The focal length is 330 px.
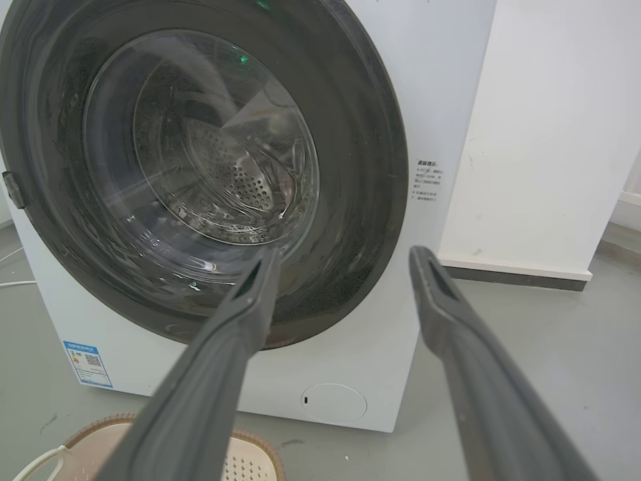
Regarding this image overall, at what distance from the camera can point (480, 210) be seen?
1.015m

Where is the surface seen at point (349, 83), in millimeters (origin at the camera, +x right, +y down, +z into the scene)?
(28, -152, 316)

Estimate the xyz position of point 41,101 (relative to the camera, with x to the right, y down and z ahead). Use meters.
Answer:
(-0.336, -0.167, 0.400)

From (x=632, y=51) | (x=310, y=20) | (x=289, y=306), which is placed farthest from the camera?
(x=632, y=51)

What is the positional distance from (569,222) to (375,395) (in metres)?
0.865

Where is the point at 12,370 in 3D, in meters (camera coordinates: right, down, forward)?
(-0.694, 0.293, 0.749)

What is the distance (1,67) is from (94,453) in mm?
518

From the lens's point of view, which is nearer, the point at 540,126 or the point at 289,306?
the point at 289,306

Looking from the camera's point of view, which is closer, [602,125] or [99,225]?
[99,225]

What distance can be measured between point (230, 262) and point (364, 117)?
28.8cm

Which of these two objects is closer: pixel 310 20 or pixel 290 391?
pixel 310 20

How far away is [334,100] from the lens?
33.1 centimetres

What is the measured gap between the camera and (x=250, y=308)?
3.72 inches

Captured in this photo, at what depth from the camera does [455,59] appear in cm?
32.5

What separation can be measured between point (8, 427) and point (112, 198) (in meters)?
0.532

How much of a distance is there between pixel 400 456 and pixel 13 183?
28.52 inches

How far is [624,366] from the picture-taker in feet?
2.503

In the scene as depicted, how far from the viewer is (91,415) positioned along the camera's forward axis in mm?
651

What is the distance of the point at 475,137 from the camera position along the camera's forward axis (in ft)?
2.998

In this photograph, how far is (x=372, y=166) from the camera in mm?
347

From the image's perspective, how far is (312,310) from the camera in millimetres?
450

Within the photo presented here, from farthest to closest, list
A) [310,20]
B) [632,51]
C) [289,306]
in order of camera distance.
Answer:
1. [632,51]
2. [289,306]
3. [310,20]

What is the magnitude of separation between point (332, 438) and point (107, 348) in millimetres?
445
